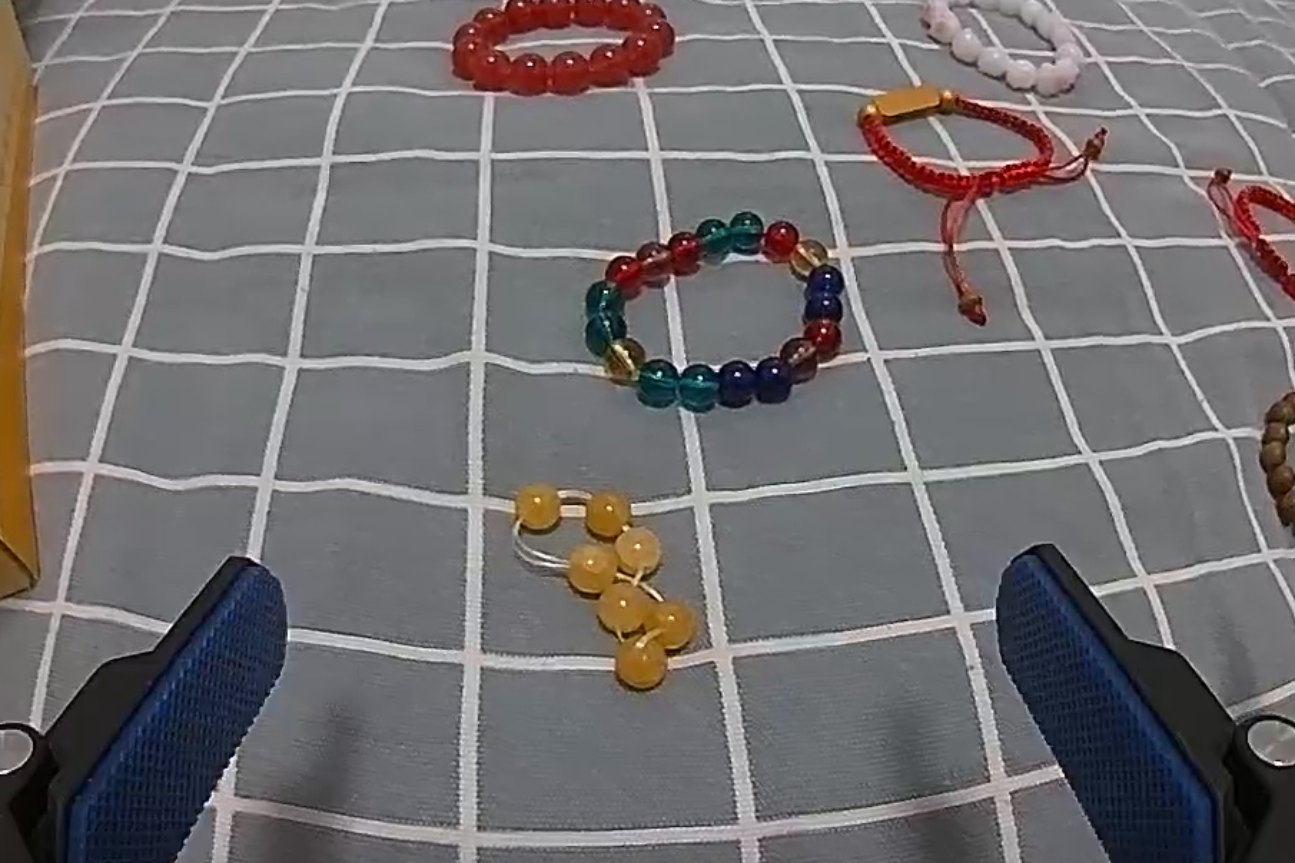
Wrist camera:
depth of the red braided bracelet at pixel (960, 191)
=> around 25.6 cm
